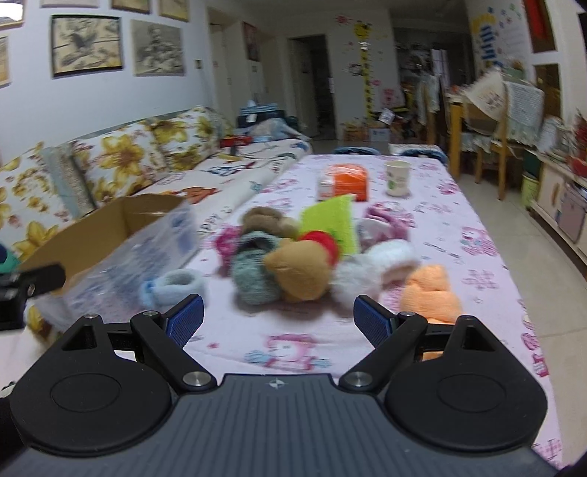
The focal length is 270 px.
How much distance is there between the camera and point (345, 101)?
3.61 meters

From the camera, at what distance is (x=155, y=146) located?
1309 millimetres

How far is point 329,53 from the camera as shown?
330.7 centimetres

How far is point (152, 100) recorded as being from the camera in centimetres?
158.0

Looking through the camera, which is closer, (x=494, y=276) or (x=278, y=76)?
(x=494, y=276)

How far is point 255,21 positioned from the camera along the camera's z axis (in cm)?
266.8

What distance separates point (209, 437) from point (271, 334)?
0.714 ft

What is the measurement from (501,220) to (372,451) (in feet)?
6.33

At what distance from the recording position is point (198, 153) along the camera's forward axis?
1.55m

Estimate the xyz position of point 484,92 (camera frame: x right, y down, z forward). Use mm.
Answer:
(1235, -912, 1256)

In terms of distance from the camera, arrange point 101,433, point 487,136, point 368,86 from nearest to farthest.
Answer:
point 101,433 < point 487,136 < point 368,86

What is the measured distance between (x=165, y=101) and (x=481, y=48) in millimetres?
3135

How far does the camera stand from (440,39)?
3.01 meters

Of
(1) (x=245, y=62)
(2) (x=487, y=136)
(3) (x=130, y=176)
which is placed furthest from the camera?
(1) (x=245, y=62)

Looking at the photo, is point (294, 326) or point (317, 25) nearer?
point (294, 326)

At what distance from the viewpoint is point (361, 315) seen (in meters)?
0.12

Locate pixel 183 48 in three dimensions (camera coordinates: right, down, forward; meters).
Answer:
(-0.878, -1.551, 1.722)

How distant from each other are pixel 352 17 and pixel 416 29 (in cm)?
106.5

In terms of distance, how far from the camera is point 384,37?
2.94m

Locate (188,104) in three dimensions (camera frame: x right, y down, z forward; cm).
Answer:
(-84.1, -109.2, 194.1)

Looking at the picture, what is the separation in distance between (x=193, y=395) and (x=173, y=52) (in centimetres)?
234.9

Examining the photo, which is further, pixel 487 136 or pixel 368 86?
pixel 368 86

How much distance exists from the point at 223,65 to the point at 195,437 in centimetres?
332.6
